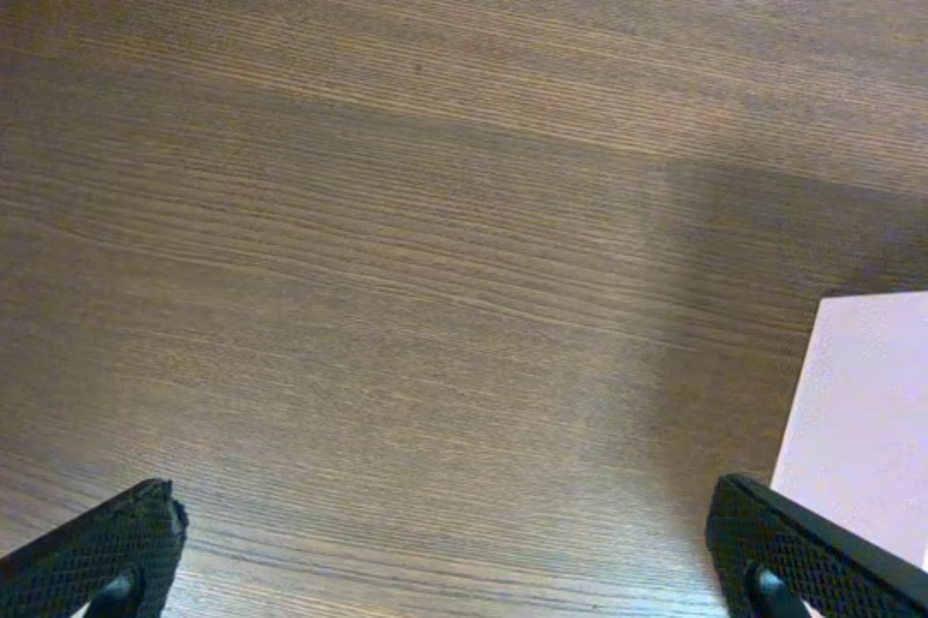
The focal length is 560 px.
Tell the distance of the fingers tips to the white-walled box at pixel <884, 419>. In centimeters, please. Round it. 23
